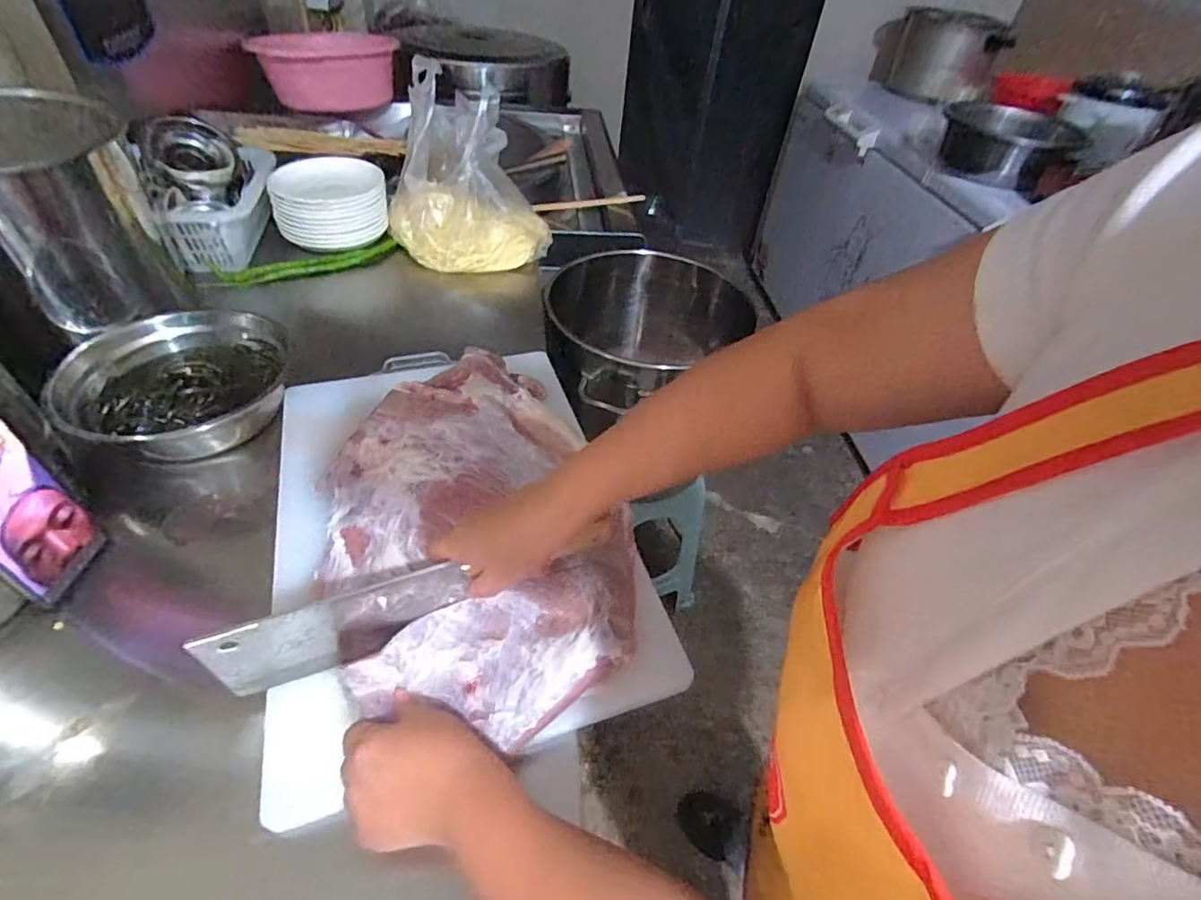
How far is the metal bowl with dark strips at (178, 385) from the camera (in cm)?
62.3
